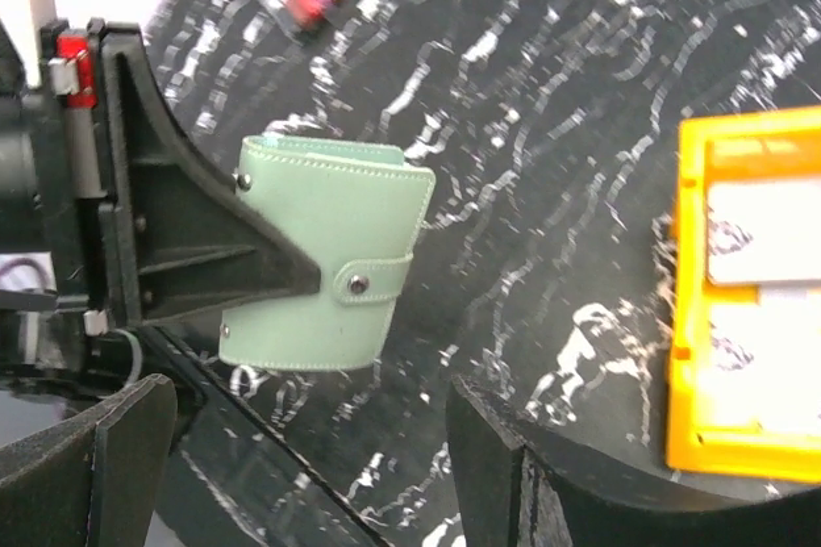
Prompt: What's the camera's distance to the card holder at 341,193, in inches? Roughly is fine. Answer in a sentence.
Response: The distance from the camera to the card holder at 341,193 is 9in.

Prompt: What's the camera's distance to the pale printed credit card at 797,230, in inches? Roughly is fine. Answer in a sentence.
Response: The distance from the camera to the pale printed credit card at 797,230 is 12in.

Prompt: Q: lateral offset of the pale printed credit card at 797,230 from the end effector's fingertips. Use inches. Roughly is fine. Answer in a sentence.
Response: Measured sideways from the fingers, the position of the pale printed credit card at 797,230 is 10in right.

